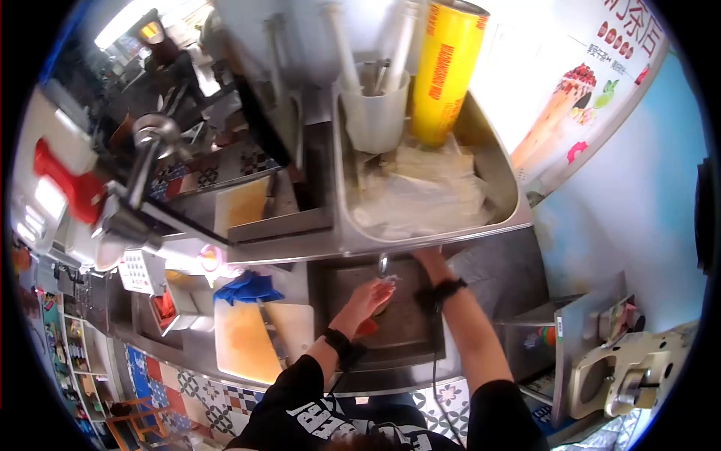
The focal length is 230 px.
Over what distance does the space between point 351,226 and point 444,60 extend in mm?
253

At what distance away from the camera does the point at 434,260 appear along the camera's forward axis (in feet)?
1.49

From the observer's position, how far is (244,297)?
670 mm

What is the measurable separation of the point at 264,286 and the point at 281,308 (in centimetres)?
10.1

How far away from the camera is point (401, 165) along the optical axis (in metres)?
0.40

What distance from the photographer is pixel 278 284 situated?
699 mm

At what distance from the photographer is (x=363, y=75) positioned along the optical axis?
0.33 meters

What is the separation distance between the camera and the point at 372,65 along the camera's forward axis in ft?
1.05

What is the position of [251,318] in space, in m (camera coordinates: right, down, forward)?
(-0.352, 0.320, 0.615)

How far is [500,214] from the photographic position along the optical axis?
315mm

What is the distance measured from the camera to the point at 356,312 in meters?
0.48

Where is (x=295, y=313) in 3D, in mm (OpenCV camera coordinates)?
(-209, 297, 646)

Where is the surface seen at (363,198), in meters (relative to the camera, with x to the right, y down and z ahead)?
(-0.001, -0.029, 0.375)

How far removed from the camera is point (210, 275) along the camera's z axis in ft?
2.00

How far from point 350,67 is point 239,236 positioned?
0.35m
